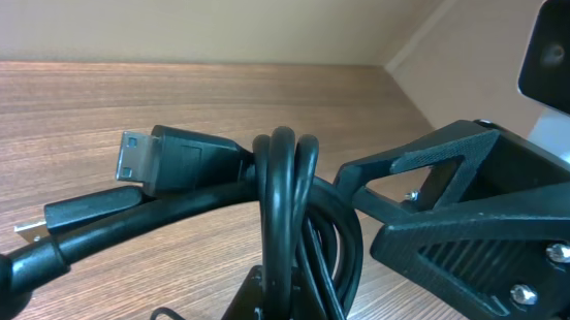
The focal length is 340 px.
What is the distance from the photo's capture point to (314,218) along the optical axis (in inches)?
4.47

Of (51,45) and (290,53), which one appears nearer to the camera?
(51,45)

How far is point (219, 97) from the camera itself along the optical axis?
23.77 inches

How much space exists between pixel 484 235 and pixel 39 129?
0.494 m

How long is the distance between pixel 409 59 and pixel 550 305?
3.036 ft

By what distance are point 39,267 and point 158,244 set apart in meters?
0.344

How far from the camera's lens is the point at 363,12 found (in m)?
0.748

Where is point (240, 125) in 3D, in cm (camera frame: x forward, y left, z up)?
(58.8, 7.9, 6.1)

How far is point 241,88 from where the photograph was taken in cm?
64.6

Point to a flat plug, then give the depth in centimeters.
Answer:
(180, 162), 9.8 centimeters

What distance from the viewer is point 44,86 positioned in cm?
45.7

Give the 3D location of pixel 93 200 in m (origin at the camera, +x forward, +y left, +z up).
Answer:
(0.095, 0.055, -0.012)

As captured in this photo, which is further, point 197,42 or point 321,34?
point 321,34

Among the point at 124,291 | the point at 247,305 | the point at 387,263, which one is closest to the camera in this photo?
the point at 247,305

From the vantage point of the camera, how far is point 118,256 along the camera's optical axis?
1.232 ft

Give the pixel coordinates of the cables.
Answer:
[280, 195]

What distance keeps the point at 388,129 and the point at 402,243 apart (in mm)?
726

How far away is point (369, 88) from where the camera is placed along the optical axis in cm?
87.9

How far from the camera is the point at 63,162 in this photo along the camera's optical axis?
409 mm
